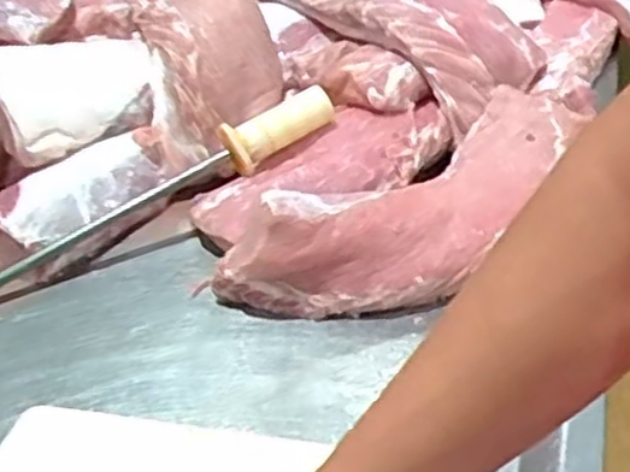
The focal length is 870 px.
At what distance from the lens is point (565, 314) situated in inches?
12.83

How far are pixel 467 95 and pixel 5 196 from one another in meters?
0.432

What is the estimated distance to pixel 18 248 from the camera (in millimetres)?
759

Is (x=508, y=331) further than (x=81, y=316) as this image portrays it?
No

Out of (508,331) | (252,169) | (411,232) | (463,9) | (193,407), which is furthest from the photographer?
(463,9)

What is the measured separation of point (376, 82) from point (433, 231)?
197 millimetres

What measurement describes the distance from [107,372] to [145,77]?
0.314m

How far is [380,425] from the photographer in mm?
352

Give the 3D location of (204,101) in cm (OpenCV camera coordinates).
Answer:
(-10.7, -12.9, 84.0)

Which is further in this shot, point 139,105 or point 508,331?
point 139,105

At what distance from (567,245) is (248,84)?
590 mm

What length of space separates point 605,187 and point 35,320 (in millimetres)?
524

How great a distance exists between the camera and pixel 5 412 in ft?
2.063

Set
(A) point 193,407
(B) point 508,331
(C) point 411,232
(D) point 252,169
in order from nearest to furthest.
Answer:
1. (B) point 508,331
2. (A) point 193,407
3. (C) point 411,232
4. (D) point 252,169

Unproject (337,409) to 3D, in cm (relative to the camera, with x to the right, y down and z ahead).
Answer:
(1.6, 12.1, 60.3)

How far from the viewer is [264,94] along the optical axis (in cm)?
85.8

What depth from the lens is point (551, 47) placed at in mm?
921

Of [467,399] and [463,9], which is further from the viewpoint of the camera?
[463,9]

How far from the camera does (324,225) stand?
0.667m

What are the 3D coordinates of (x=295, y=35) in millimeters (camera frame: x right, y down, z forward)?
(-20, -207, 901)

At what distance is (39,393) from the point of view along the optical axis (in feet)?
2.086

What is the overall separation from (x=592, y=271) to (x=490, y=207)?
396 millimetres

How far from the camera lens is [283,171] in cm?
76.6
